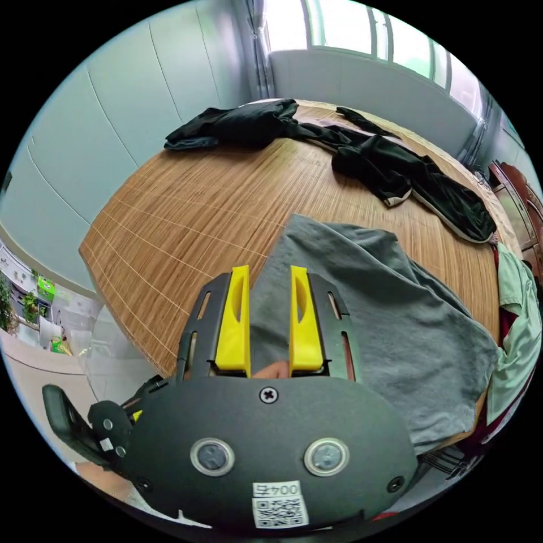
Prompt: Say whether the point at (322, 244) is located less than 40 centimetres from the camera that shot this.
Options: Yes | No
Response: Yes

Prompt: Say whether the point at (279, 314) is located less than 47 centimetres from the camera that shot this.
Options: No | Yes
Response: Yes

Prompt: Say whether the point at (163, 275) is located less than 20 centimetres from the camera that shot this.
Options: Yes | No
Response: No

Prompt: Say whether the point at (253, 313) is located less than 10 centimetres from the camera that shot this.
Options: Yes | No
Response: No

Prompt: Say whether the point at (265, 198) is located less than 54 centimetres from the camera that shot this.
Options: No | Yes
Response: Yes

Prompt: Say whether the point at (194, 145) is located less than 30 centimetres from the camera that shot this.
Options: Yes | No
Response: No

